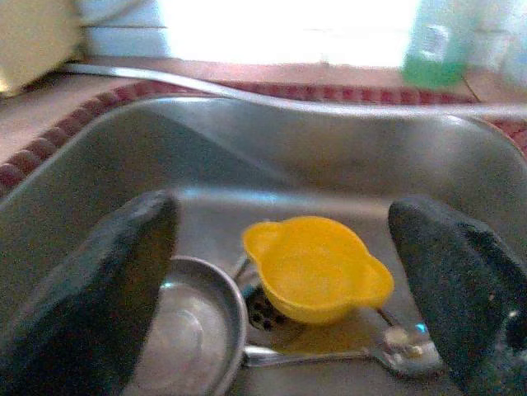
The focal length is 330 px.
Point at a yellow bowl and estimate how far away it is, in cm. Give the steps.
Location: (319, 272)
Edge pixels: (261, 283), (366, 249)
Size in the image = sqrt((366 - 261)**2 + (283 - 249)**2) = 110 px
Actual size ~ 10.1 cm
Depth = focal length * actual size / size in the image = 330 * 10.1 / 110 = 30.3 cm
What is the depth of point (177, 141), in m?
0.382
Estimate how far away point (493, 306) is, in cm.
6.1
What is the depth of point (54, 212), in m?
0.284
